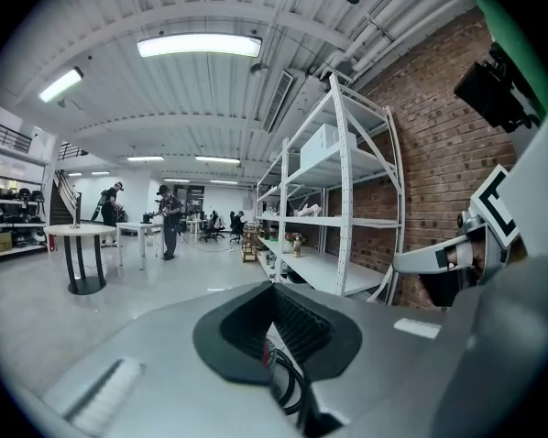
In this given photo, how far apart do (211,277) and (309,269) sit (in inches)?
66.22

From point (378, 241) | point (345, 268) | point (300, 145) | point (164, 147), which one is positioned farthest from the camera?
point (164, 147)

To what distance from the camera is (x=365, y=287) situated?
0.740 metres

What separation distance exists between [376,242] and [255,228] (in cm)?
246.5

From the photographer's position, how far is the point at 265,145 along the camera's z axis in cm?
342.0

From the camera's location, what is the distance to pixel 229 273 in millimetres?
2248

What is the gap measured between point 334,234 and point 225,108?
2724mm

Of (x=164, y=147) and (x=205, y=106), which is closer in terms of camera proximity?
(x=205, y=106)

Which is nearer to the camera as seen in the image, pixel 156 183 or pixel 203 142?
pixel 203 142

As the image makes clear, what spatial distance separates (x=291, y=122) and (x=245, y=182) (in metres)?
3.418

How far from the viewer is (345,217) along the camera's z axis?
2.076ft

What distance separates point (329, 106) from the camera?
31.95 inches

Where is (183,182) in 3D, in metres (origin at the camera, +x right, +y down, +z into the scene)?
(-3.514, -1.405, 4.708)

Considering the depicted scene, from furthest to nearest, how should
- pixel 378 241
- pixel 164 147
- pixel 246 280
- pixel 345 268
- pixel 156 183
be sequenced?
pixel 156 183 > pixel 164 147 > pixel 246 280 > pixel 378 241 > pixel 345 268

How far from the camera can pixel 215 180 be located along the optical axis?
4.870 m

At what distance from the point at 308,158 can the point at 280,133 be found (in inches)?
63.44

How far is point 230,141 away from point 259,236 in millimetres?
2541

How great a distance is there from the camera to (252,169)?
4905mm

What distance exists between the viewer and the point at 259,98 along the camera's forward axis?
1.817m

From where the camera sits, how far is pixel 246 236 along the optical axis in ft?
10.535

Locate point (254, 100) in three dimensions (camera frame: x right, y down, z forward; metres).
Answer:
(-0.313, -1.943, 1.823)

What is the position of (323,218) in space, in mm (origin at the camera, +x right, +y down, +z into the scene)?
(298, -2, 816)

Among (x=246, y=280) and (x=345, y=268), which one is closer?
(x=345, y=268)
